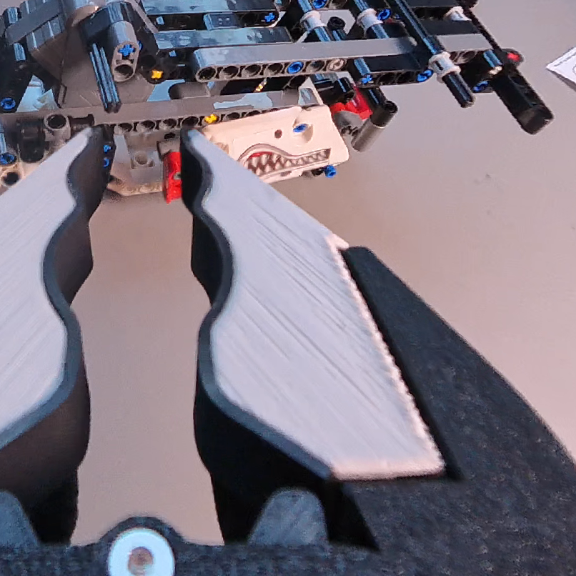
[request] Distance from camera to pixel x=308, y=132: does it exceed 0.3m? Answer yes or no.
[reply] No.
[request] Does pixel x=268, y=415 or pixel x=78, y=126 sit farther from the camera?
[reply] Pixel x=78, y=126.
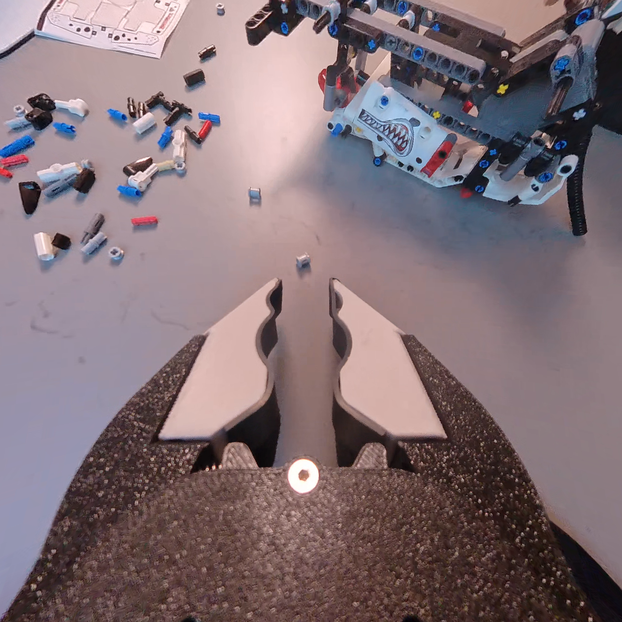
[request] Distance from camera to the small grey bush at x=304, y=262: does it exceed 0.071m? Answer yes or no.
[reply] Yes.
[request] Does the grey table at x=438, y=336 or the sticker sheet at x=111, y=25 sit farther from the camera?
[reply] The sticker sheet.
